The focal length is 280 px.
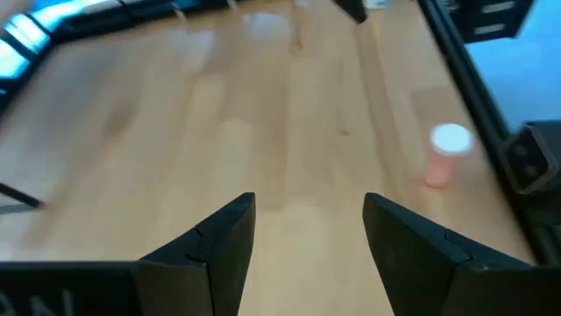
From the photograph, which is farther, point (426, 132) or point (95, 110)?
point (95, 110)

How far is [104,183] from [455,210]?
0.390m

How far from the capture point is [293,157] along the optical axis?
0.311 m

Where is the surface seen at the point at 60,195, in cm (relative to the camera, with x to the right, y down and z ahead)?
(-28.9, 4.5, 36.3)

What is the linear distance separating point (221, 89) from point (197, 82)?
2.02 inches

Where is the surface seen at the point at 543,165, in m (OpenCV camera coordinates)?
(0.183, 0.004, 0.197)

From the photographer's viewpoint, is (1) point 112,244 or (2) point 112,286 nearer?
(2) point 112,286

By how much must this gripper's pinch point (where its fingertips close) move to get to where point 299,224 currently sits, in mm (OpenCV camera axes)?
(5, 41, 157)

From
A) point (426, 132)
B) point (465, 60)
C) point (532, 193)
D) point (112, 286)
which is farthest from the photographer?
point (465, 60)

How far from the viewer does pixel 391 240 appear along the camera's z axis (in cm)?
8.2

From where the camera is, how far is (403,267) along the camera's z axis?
7.5 centimetres

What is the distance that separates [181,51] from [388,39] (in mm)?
337

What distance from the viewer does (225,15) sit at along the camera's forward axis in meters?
0.525

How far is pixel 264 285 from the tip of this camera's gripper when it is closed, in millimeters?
163

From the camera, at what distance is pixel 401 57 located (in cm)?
35.9

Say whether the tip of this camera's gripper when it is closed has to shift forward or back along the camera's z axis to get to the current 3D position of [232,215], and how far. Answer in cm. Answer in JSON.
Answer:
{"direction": "back", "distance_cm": 2.4}

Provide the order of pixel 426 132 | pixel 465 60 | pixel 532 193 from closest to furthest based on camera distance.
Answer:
pixel 532 193 < pixel 426 132 < pixel 465 60

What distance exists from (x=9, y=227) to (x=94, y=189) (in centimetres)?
11.5

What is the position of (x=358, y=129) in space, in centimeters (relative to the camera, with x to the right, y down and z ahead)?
(8.3, -3.4, 31.2)

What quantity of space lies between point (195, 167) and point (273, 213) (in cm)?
11.8

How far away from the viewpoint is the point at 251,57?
0.432 m

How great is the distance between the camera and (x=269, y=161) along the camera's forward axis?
1.036 feet

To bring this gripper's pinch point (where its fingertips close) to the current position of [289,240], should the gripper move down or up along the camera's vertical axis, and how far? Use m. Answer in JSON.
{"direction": "down", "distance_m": 0.054}

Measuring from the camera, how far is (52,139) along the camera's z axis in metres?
0.435

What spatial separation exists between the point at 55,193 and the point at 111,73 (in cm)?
24.1

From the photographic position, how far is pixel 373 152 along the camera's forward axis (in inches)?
11.46

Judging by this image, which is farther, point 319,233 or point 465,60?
point 465,60
